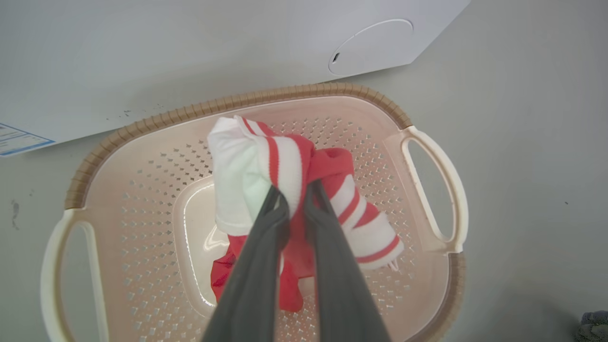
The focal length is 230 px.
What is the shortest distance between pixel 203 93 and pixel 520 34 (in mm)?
647

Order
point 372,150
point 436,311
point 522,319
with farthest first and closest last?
point 522,319
point 372,150
point 436,311

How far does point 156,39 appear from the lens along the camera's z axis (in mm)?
198

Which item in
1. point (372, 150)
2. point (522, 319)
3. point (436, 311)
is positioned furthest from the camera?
point (522, 319)

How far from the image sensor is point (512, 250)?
0.380 metres

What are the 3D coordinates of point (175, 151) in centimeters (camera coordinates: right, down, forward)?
(-13.3, -1.5, 24.8)

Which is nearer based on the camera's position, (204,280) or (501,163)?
(204,280)

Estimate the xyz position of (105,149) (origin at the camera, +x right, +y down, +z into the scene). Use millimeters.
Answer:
(-164, -14, 193)

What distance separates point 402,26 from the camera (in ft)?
0.908

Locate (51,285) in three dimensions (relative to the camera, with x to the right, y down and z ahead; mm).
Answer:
(-162, 77, 143)

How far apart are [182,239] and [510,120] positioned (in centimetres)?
59.3

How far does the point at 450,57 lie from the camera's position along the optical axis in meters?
0.439

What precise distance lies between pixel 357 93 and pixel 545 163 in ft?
1.469

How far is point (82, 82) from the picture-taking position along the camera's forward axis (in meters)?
0.220

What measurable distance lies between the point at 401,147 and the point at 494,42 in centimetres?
43.9

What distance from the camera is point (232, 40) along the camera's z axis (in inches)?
8.83

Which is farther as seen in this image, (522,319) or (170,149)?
(522,319)

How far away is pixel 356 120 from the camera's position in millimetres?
258

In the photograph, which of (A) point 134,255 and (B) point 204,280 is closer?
(A) point 134,255

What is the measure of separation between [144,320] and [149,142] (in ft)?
0.544

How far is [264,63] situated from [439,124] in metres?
0.317

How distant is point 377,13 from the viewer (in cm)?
24.2

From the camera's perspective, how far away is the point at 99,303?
17.2cm
